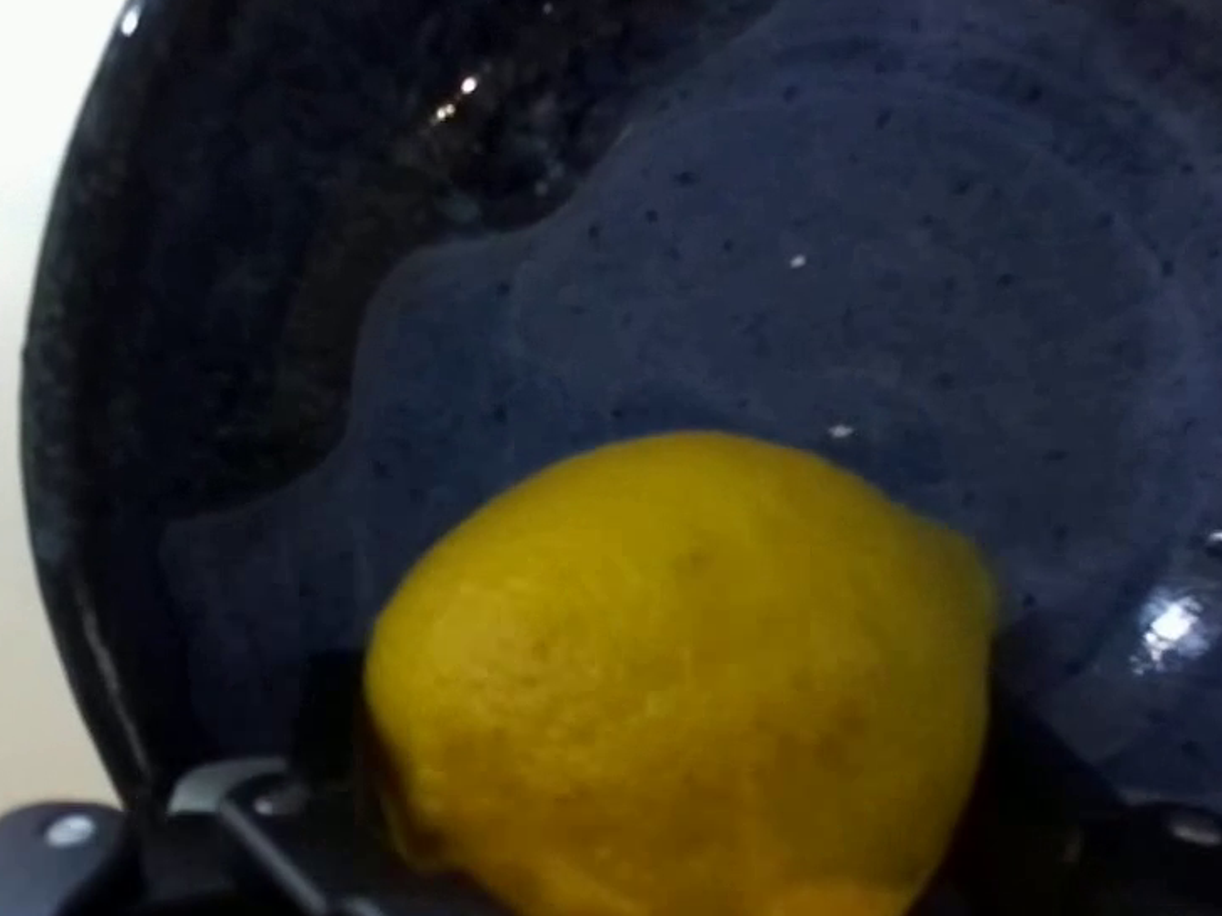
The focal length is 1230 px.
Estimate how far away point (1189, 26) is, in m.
0.15
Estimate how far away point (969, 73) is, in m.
0.16
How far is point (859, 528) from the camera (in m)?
0.14
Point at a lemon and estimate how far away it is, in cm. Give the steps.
Pixel: (686, 703)
Edges: (426, 552), (944, 856)
Apparent size = √((944 - 426)² + (856 - 552)²) = 601 px
Physical size ≈ 6.8 cm
Distance from the camera = focal length · physical size / apparent size = 1230 · 6.8 / 601 = 13.9 cm
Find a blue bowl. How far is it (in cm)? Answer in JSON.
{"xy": [869, 266], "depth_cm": 16.9}
